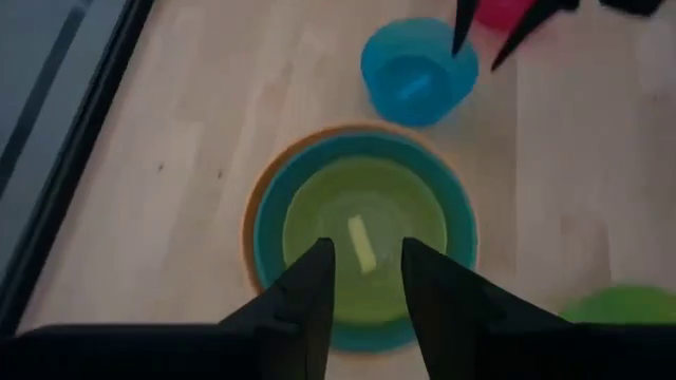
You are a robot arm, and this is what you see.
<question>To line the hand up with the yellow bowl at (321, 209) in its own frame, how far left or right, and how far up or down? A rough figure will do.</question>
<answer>left by 3 cm; down by 5 cm</answer>
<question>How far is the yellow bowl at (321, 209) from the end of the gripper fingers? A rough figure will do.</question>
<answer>16 cm</answer>
